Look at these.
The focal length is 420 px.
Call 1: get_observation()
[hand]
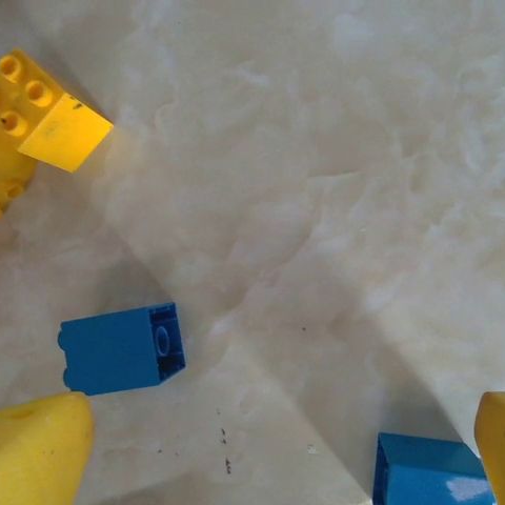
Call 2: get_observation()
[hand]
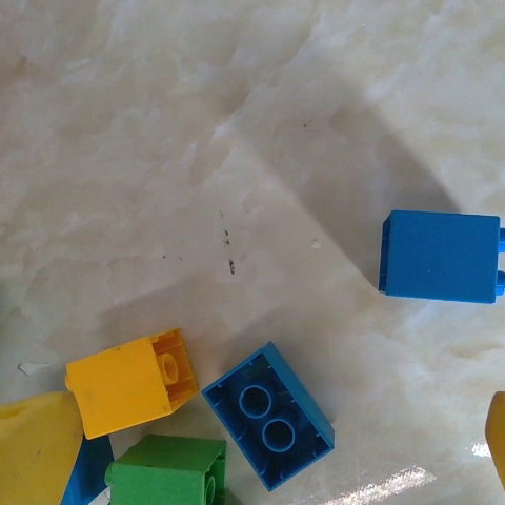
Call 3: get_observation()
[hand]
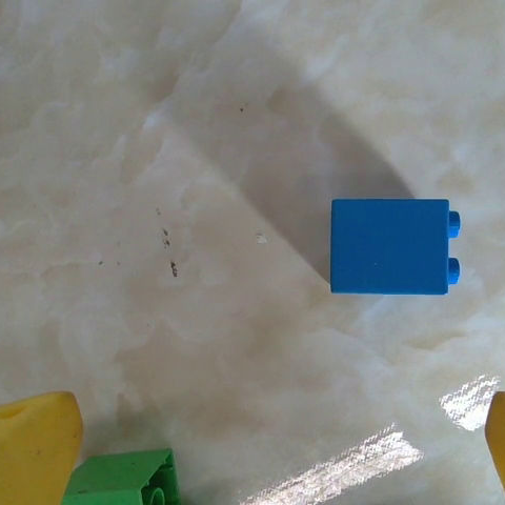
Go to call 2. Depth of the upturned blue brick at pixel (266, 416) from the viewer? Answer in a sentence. Relative to the camera, the upturned blue brick at pixel (266, 416) sits at a depth of 16.9 centimetres.
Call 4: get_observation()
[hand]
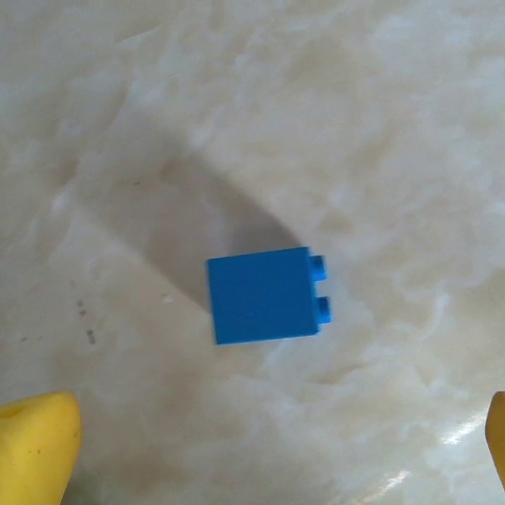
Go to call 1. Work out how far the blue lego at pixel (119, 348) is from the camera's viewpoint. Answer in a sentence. The blue lego at pixel (119, 348) has a depth from the camera of 16.6 centimetres.
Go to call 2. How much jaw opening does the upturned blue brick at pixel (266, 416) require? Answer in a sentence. The upturned blue brick at pixel (266, 416) is roughly 3.5 centimetres across.
